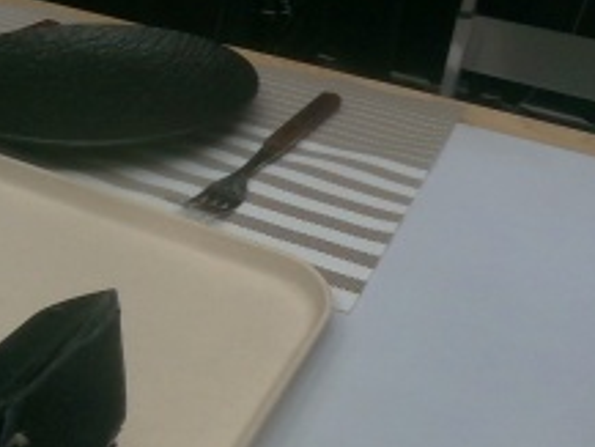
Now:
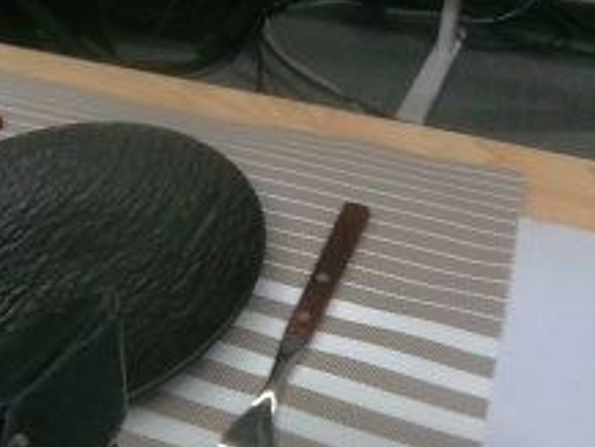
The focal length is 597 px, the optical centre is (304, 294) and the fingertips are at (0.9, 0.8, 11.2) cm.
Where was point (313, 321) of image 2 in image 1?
[282, 147]
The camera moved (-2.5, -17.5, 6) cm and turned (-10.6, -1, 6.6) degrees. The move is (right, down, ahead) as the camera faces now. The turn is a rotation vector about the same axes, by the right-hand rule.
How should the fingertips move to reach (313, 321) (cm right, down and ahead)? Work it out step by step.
In image 1: (282, 147)
Lens distortion: small
Corrected for the turn = (282, 147) rotated by (10.6, 1, -6.6) degrees = (267, 26)
Disparity in y = 26 - 321 = -295 px
Pixels from centre = 26 - 294 = -268 px
Depth = (focal length * move down - pixels from centre * move ahead) / disparity = (597 * (-17.5) - (-268) * 6) / (-295) = (-10447.5 - (-1608)) / (-295) = -8839.5 / (-295) = 30.0 cm
Right of the camera = (x - centre x) * depth / focal length = (313 - 304) * 30.0 / 597 = 0.5 cm
Down from the camera = (y - centre y) * depth / focal length = (321 - 294) * 30.0 / 597 = 1.4 cm
From the fingertips = (right, down, depth) - fingertips = (0.5, 1.4, 30.0) - (0.9, 0.8, 11.2) = (-0.4, 0.6, 18.8) cm
Would the fingertips close on that exact spot? no
